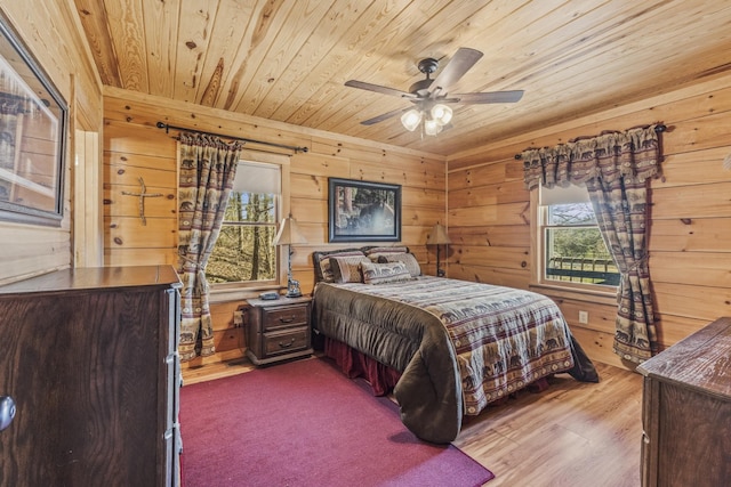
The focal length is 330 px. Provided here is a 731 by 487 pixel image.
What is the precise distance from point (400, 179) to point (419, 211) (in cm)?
52

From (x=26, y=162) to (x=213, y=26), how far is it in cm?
125

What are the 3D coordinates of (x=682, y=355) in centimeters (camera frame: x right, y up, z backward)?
(98, -35, -103)

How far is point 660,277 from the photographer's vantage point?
2.78 metres

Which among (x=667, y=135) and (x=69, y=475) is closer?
(x=69, y=475)

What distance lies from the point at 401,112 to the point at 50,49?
1890 mm

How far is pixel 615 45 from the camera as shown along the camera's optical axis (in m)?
2.04

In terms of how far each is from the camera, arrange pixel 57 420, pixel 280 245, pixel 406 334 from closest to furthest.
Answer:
1. pixel 57 420
2. pixel 406 334
3. pixel 280 245

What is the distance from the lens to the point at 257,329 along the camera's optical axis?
9.74 feet

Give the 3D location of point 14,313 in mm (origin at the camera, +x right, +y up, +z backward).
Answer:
(-885, -176, -841)

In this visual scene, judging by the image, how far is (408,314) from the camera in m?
2.27

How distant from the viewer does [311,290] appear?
143 inches

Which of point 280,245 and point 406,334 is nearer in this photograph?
point 406,334

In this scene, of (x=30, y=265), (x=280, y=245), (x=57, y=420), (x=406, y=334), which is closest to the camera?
(x=57, y=420)

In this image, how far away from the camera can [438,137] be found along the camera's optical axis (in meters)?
3.90

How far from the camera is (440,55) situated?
7.05ft

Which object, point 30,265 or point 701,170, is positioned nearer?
point 30,265

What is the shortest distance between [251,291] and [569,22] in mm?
3143

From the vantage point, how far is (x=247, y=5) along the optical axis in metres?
1.71

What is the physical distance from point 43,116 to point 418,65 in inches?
77.9

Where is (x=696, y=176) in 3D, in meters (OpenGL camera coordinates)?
(2.57, 0.52, -2.60)

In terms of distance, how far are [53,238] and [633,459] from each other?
3.05 meters

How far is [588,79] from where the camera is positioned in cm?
250
